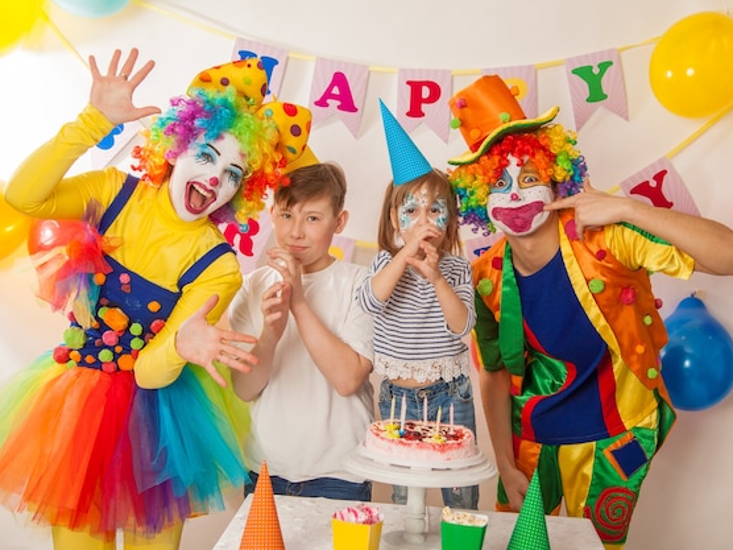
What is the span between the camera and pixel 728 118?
10.1ft

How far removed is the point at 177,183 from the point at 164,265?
214 millimetres

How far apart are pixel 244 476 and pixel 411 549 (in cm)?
56

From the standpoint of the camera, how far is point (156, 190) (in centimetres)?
228

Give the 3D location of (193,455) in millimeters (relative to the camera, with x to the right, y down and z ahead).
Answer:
(-426, 444, 2105)

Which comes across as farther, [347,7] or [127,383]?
[347,7]

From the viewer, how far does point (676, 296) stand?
123 inches

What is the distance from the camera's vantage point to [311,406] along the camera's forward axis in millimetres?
2371

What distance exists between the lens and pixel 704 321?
2910 millimetres

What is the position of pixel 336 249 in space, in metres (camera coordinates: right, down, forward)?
(-0.11, -0.09, 3.10)

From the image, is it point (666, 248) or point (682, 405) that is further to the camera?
point (682, 405)

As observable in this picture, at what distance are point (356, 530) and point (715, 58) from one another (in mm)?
1951

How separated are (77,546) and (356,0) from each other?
6.91 ft

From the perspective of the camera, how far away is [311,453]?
233 centimetres

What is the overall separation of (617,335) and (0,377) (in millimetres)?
2183

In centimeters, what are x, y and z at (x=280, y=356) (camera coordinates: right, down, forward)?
(-25, 23, 243)

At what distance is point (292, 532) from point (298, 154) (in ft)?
3.44

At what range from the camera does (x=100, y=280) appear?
2.17 m

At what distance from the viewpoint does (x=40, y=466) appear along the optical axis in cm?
201

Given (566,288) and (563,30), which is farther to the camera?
(563,30)

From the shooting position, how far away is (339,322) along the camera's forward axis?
242 cm
